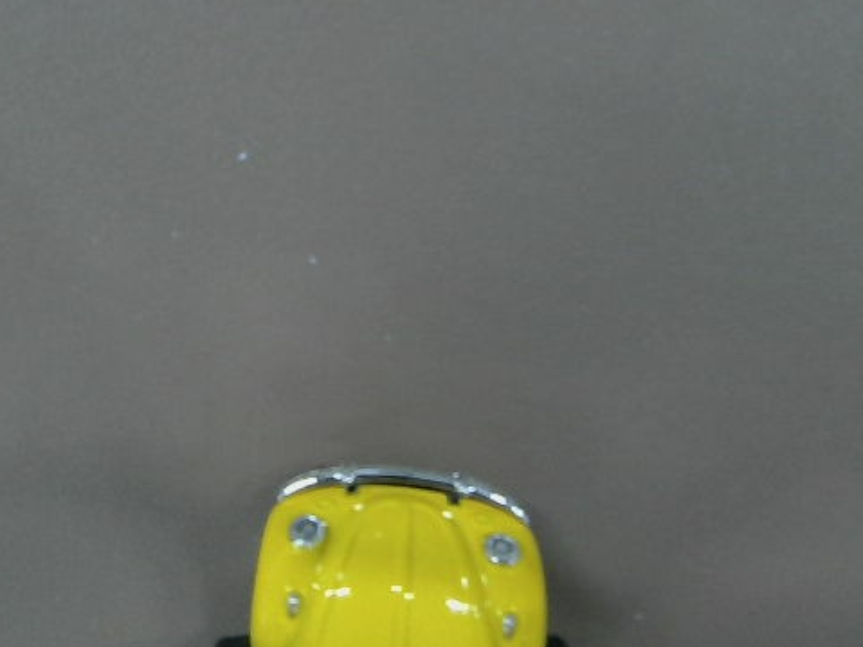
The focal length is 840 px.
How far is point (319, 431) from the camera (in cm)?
15.6
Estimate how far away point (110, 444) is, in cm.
15.5
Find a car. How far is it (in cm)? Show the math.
Pixel: (384, 559)
Edge pixels: (258, 561), (541, 561)
Span in the image = 541 - 258 = 283 px
Actual span ≈ 4.6 cm
Depth = focal length × actual span / span in the image = 840 × 4.6 / 283 = 13.7 cm
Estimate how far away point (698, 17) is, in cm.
15.1
